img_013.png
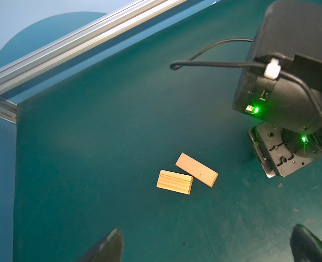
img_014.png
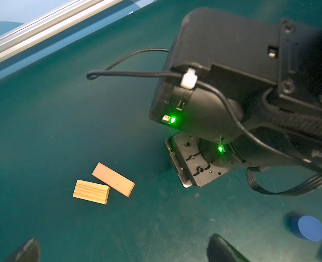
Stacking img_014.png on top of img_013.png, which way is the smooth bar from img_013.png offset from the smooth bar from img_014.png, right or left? right
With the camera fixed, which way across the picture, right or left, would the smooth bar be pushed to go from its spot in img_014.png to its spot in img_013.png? right
